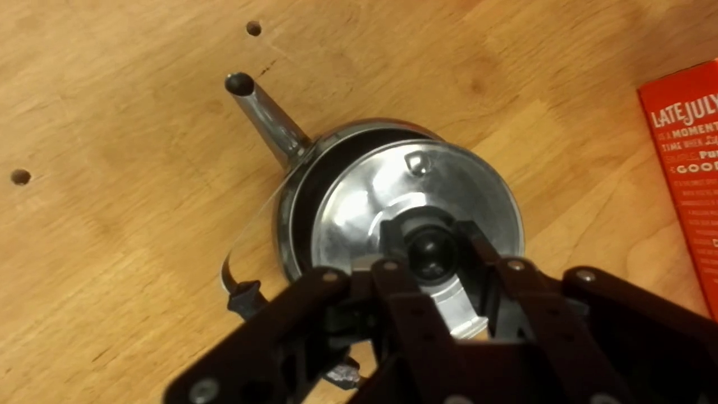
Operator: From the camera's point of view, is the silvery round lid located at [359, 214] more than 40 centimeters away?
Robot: no
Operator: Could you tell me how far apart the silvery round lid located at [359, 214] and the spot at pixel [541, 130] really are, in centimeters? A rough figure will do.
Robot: Roughly 18 centimeters.
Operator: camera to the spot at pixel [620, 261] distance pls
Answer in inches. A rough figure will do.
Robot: Estimated at 12 inches.
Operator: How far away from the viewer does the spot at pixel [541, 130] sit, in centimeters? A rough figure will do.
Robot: Around 29 centimeters.
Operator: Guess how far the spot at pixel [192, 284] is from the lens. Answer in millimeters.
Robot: Its depth is about 251 millimeters.
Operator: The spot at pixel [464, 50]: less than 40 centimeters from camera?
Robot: yes
